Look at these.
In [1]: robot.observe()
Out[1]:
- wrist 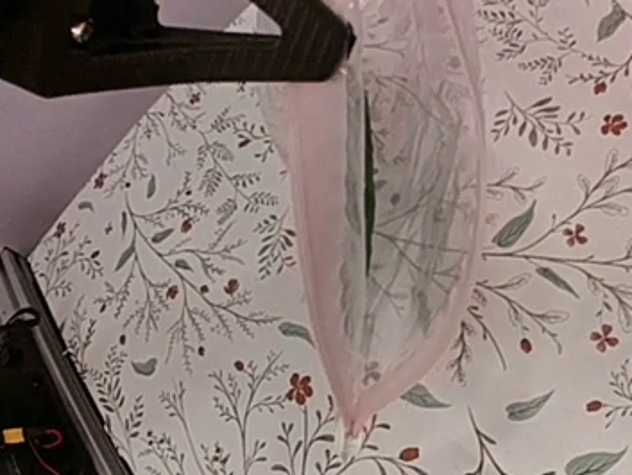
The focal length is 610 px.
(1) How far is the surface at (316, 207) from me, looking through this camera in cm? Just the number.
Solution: 16.9
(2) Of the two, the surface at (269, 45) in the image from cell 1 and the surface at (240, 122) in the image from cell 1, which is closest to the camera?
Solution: surface at (269, 45) in the image from cell 1
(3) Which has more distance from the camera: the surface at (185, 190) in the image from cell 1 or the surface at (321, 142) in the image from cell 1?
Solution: surface at (185, 190) in the image from cell 1
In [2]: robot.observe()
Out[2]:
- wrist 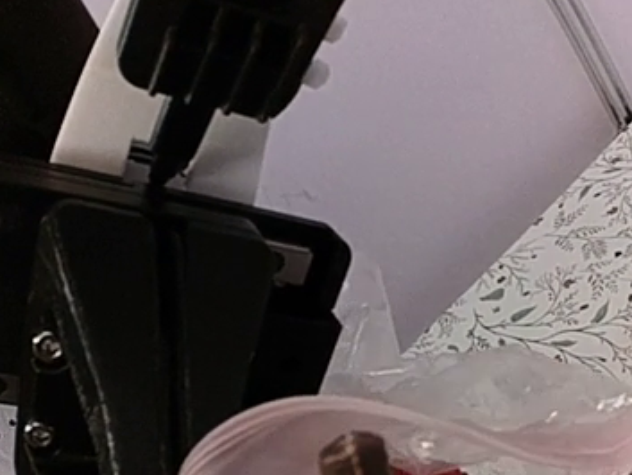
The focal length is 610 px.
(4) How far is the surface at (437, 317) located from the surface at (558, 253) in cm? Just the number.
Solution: 16.1
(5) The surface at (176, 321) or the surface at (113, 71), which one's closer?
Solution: surface at (176, 321)
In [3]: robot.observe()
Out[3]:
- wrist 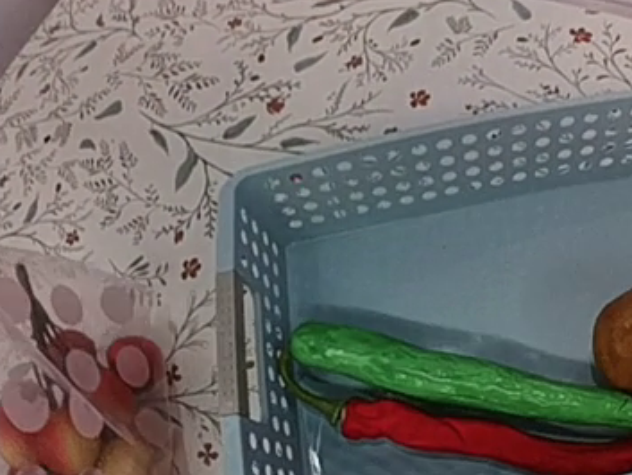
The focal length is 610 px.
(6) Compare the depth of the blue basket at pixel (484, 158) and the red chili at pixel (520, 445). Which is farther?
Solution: blue basket
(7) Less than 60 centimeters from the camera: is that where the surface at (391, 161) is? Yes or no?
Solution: Yes.
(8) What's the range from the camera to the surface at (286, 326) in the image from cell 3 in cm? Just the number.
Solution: 38.4
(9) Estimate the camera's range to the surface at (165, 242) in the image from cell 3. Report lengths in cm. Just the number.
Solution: 45.9
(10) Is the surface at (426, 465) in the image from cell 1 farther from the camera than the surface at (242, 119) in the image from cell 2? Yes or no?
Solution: Yes.
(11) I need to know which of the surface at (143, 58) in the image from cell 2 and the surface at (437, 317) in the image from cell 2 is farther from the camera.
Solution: surface at (437, 317) in the image from cell 2
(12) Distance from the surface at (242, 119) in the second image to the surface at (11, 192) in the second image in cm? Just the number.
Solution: 5.5
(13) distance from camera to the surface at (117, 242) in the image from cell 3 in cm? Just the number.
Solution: 47.3
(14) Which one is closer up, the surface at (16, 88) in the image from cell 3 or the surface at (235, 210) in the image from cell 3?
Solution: surface at (235, 210) in the image from cell 3
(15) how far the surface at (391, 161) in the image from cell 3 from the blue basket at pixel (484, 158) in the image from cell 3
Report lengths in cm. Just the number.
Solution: 5.7
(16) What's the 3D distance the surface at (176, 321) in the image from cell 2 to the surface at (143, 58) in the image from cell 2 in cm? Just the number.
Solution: 4.8
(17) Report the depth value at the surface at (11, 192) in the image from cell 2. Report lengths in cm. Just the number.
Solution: 10.9
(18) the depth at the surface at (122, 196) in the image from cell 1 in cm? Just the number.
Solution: 54.4
